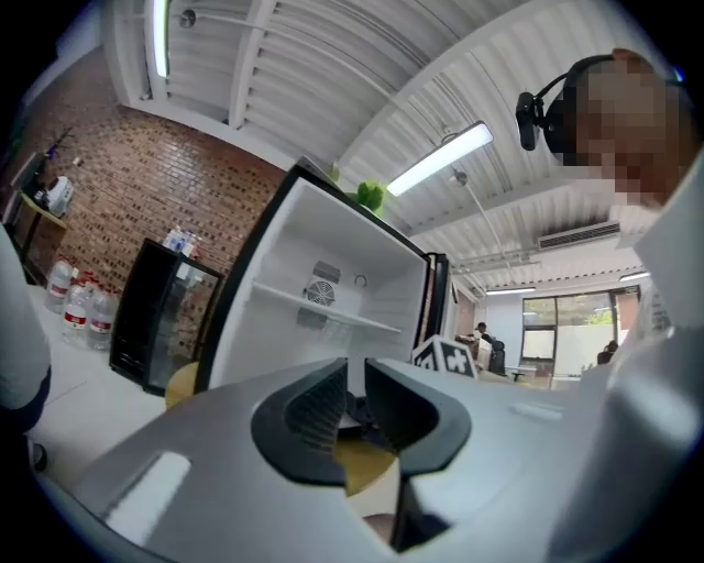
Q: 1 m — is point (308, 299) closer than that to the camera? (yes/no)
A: Yes.
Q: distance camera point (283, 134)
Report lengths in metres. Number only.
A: 1.626
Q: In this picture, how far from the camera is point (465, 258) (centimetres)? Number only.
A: 323.0
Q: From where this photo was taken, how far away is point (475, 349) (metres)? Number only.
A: 1.157
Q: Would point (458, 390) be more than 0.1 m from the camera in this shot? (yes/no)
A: No.
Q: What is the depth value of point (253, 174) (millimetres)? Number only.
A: 1581
